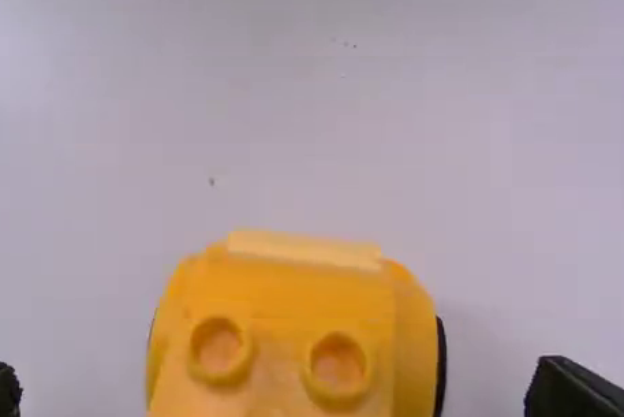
From the fingertips, the distance to the yellow taxi at <280, 331> comes to 19 millimeters.
